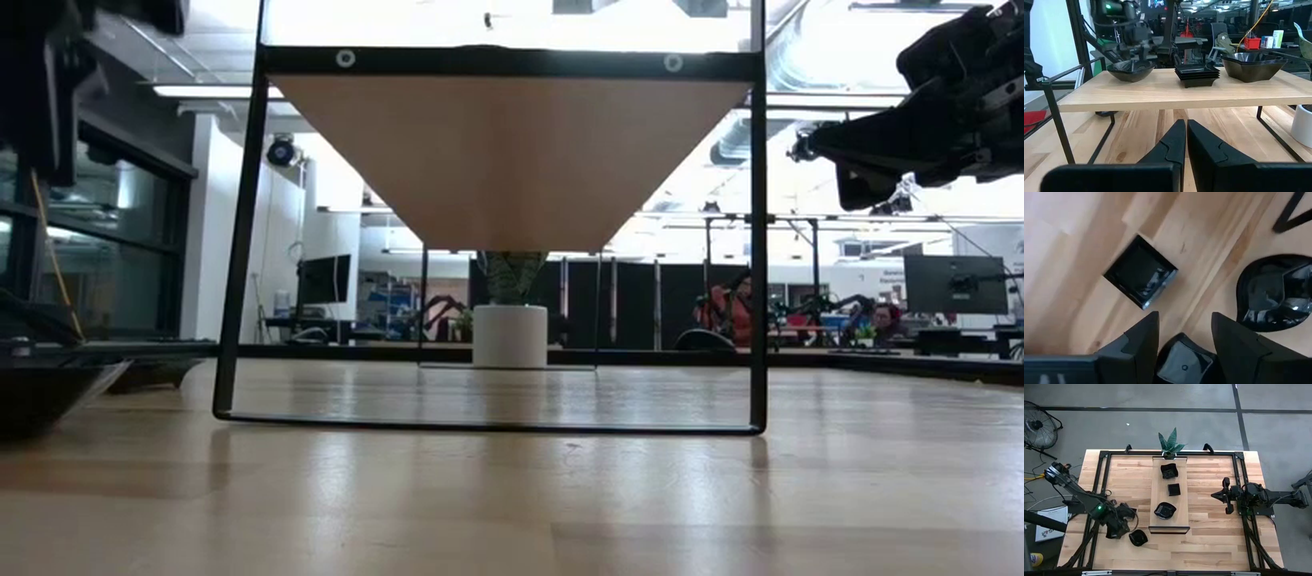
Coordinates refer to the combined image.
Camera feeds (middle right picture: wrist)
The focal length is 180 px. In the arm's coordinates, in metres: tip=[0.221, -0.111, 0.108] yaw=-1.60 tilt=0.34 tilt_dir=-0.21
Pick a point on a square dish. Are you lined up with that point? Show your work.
Square dish: at (1140, 271)
Going straight down, the gripper lands at: (1175, 304)
Gap right in the picture: about -0.042 m
Gap up in the picture: about 0.040 m
Picture right, in the arm's axes = (cos(yaw), sin(yaw)) = (cos(-1.60), sin(-1.60)) = (-0.029, -1.000)
Picture up, in the arm's axes = (-sin(yaw), cos(yaw)) = (1.000, -0.029)
Move = gap right * picture right + gap up * picture up = -0.042 * (-0.029, -1.000) + 0.040 * (1.000, -0.029) = (0.041, 0.041) m
Target = tip + move = (0.221, -0.111) + (0.041, 0.041) = (0.262, -0.070) m
Distance to move = sqrt(0.041^2 + 0.041^2) = 0.058 m
Lined up (within 0.02 m)? 0.058 >= 0.02, so no
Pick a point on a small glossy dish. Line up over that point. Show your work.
Small glossy dish: at (1182, 364)
Going straight down, the gripper lands at: (1175, 304)
Gap right in the picture: about 0.006 m
Gap up in the picture: about -0.065 m
Picture right, in the arm's axes = (cos(yaw), sin(yaw)) = (cos(-1.60), sin(-1.60)) = (-0.029, -1.000)
Picture up, in the arm's axes = (-sin(yaw), cos(yaw)) = (1.000, -0.029)
Move = gap right * picture right + gap up * picture up = 0.006 * (-0.029, -1.000) + (-0.065) * (1.000, -0.029) = (-0.065, -0.004) m
Target = tip + move = (0.221, -0.111) + (-0.065, -0.004) = (0.156, -0.115) m
Distance to move = sqrt((-0.065)^2 + (-0.004)^2) = 0.065 m
Already lined up (within 0.02 m)? 0.065 >= 0.02, so no
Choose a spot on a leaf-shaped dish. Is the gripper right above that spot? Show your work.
Leaf-shaped dish: at (1276, 289)
Going straight down, the gripper lands at: (1175, 304)
Gap right in the picture: about 0.118 m
Gap up in the picture: about 0.018 m
Picture right, in the arm's axes = (cos(yaw), sin(yaw)) = (cos(-1.60), sin(-1.60)) = (-0.029, -1.000)
Picture up, in the arm's axes = (-sin(yaw), cos(yaw)) = (1.000, -0.029)
Move = gap right * picture right + gap up * picture up = 0.118 * (-0.029, -1.000) + 0.018 * (1.000, -0.029) = (0.015, -0.119) m
Target = tip + move = (0.221, -0.111) + (0.015, -0.119) = (0.236, -0.230) m
Distance to move = sqrt(0.015^2 + (-0.119)^2) = 0.120 m
Lined up (within 0.02 m)? 0.120 >= 0.02, so no
